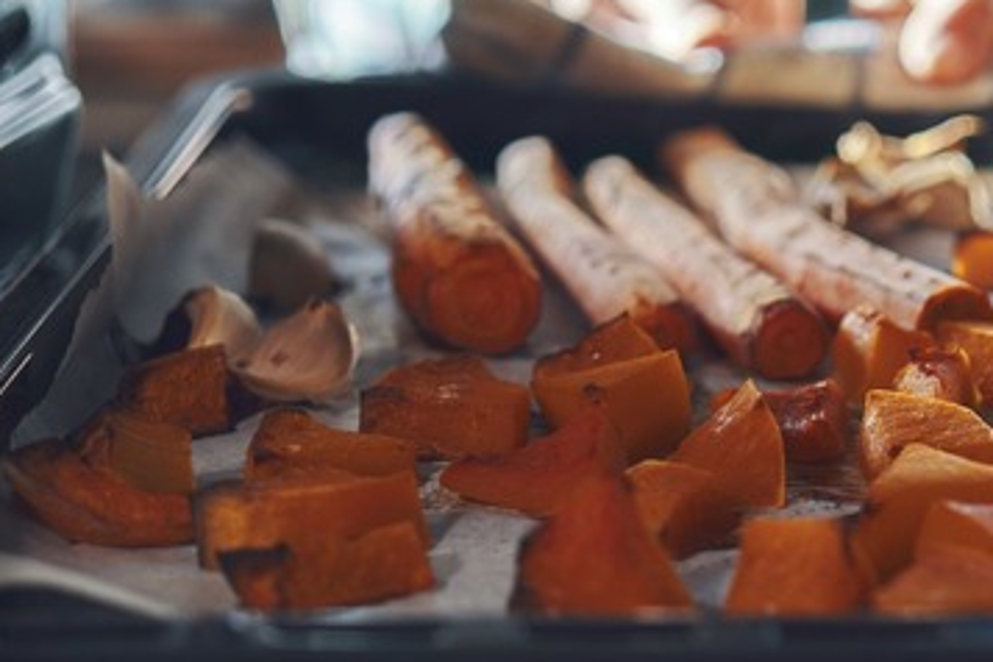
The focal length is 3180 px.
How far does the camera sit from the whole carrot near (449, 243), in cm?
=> From where the picture was taken, the whole carrot near (449, 243) is about 78.9 centimeters away.
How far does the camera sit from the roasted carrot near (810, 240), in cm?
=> From where the picture was taken, the roasted carrot near (810, 240) is about 81.5 centimeters away.
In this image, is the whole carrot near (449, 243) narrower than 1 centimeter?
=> No.
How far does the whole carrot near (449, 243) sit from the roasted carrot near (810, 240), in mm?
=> Measured in 3D, the distance from the roasted carrot near (810, 240) to the whole carrot near (449, 243) is 93 millimeters.
